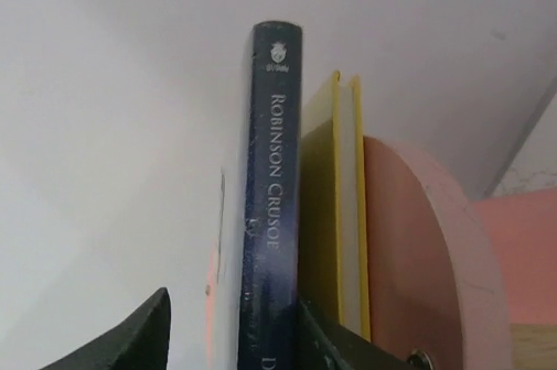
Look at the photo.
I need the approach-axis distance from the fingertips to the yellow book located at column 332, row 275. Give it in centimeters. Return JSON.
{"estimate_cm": 1.1}
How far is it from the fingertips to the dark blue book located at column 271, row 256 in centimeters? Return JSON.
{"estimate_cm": 3.2}
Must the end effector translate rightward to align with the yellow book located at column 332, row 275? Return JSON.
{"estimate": true}
